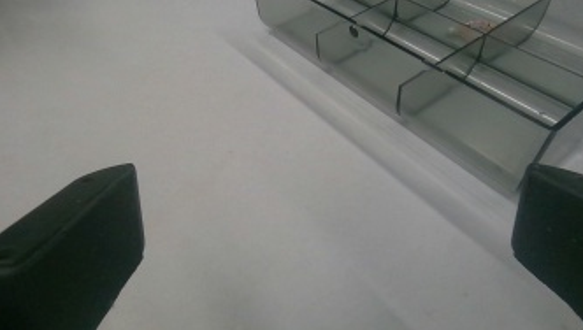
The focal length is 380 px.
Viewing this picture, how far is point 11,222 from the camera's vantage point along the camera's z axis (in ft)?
0.55

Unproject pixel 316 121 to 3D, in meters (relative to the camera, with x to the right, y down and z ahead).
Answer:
(0.013, -0.022, 0.195)

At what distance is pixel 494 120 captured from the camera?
13.5cm

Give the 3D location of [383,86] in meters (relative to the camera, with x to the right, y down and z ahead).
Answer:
(0.044, -0.037, 0.181)

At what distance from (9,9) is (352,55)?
303mm

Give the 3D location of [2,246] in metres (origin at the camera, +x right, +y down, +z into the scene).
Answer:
(-0.044, 0.012, 0.058)

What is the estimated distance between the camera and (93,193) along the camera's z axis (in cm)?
7.4

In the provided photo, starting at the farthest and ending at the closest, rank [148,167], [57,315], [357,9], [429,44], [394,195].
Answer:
[357,9] > [429,44] > [148,167] > [394,195] > [57,315]

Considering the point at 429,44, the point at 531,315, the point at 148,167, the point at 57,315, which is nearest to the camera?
the point at 57,315

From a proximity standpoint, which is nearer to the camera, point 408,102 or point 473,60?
point 408,102

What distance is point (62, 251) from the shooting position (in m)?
0.06

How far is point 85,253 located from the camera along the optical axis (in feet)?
0.22

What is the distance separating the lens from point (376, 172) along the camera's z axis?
0.560ft

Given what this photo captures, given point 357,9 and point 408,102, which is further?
point 357,9

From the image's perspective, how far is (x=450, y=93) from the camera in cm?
14.5

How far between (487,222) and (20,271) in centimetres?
15.1

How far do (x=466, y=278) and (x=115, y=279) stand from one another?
116 mm

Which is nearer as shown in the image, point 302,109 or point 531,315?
point 531,315

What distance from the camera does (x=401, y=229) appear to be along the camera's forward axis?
0.499ft

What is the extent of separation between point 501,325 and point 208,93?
174 millimetres

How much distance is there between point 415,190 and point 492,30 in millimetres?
94

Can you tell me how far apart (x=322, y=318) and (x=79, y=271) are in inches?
3.46

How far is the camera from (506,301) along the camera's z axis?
13.2cm
